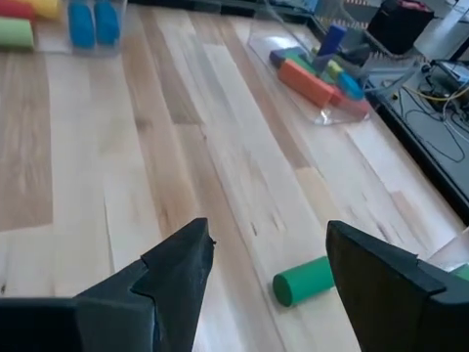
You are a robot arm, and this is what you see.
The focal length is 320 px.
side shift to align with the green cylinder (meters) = 0.044 to the right
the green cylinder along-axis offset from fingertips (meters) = 0.133
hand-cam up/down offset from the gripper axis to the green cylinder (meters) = 0.125 down
